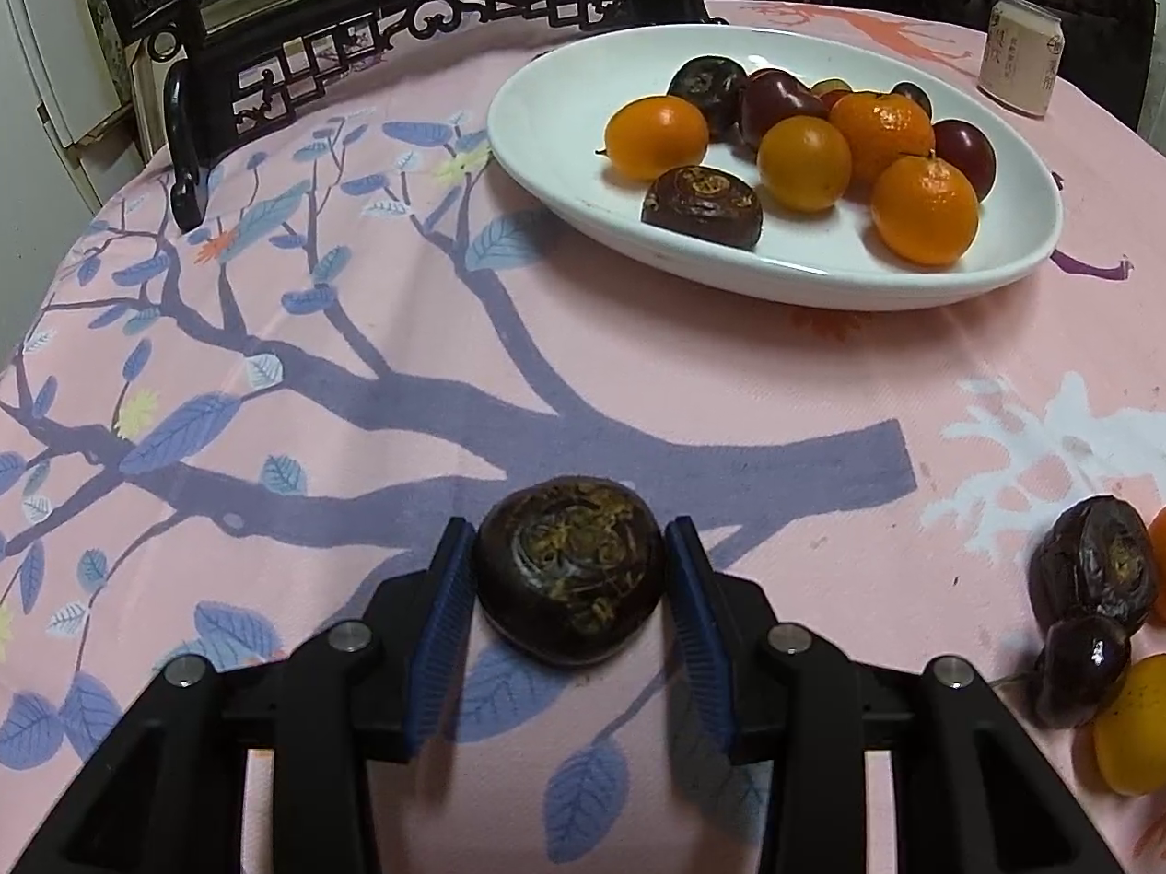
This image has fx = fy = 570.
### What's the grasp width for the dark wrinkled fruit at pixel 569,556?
3.8 cm.

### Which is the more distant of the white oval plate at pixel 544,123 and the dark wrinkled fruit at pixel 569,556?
The white oval plate.

